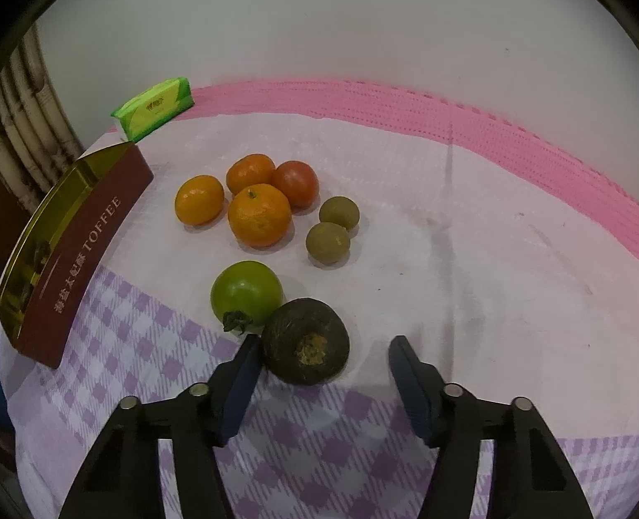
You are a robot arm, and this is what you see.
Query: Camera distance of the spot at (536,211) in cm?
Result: 17.6 centimetres.
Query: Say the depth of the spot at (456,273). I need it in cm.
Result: 14.6 centimetres.
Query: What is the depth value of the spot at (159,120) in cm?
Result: 31.6 centimetres.
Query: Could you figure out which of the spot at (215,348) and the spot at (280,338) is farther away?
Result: The spot at (215,348).
